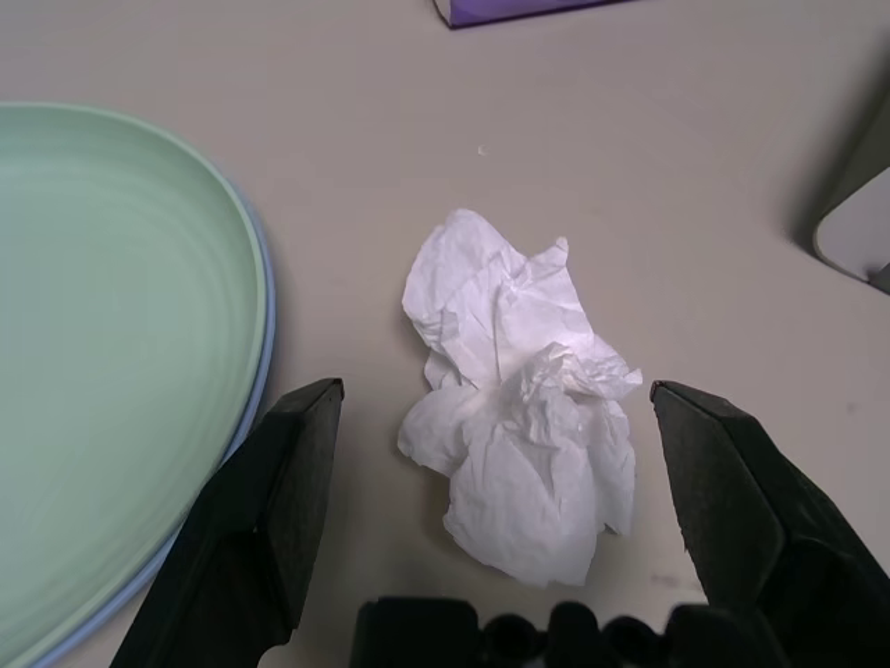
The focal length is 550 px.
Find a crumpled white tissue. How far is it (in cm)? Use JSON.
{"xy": [518, 433], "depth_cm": 13.7}
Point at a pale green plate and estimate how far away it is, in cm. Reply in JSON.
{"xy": [113, 362], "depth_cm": 16.4}
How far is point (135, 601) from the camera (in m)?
0.143
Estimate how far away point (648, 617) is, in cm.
14.5
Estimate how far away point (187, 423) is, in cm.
15.2
